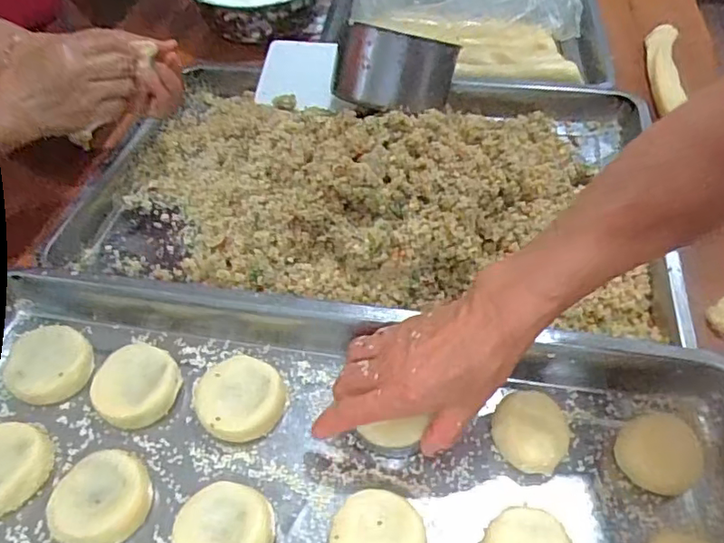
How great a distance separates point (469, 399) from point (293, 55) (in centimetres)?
56.4

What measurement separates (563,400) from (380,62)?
38.5 cm

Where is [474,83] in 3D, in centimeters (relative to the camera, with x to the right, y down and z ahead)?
(14.3, -23.8, 71.5)

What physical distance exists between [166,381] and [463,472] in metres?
0.224

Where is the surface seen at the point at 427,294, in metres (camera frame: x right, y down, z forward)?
(0.062, 0.022, 0.532)

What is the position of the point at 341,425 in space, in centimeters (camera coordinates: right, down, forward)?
(-1.3, 10.0, 36.7)

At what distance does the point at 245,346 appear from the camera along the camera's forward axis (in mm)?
450

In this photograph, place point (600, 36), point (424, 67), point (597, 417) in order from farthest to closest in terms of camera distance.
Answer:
point (600, 36), point (424, 67), point (597, 417)

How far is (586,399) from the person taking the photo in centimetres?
42.2

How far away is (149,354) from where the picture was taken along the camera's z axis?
1.391ft

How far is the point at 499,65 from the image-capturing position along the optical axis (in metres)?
0.786

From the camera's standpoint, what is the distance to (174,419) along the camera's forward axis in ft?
1.374

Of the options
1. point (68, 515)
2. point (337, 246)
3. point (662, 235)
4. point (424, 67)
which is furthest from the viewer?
point (424, 67)

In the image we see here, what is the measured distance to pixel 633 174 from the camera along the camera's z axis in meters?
0.304

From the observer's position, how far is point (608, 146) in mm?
674

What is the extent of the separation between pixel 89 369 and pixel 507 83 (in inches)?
22.72

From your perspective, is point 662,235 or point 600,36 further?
point 600,36

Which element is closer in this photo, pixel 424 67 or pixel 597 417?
pixel 597 417

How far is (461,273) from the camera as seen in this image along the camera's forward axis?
20.94 inches

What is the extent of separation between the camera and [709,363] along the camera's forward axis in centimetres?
39.6

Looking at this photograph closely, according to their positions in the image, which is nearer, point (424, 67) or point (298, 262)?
point (298, 262)

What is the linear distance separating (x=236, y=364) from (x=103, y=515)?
0.423 ft

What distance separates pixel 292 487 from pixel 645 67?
777mm
